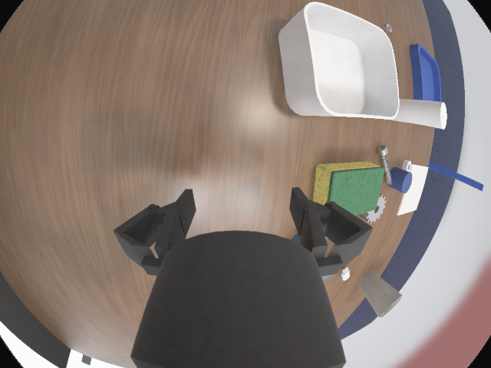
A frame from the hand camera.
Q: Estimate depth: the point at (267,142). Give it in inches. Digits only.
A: 6.5
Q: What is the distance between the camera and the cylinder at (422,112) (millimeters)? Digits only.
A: 128
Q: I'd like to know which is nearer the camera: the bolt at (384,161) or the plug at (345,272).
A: bolt
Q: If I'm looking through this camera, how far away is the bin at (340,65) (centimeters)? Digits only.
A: 14.9
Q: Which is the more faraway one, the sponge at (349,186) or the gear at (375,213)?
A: gear
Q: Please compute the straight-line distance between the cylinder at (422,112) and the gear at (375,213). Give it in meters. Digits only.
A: 0.157
